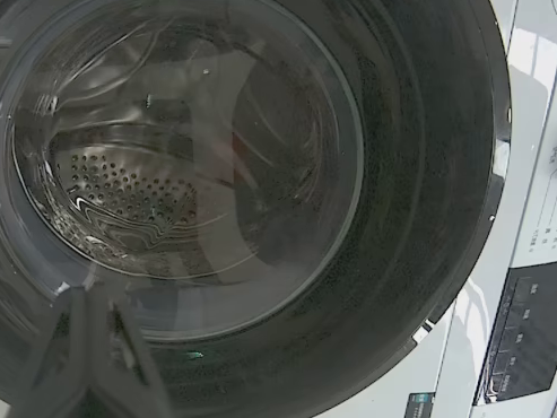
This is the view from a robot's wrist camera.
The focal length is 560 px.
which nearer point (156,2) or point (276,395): Point (156,2).
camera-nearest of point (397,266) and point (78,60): Point (78,60).
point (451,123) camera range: 41 cm.
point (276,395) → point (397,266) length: 14 cm.
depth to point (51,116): 39 cm.
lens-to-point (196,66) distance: 41 cm.
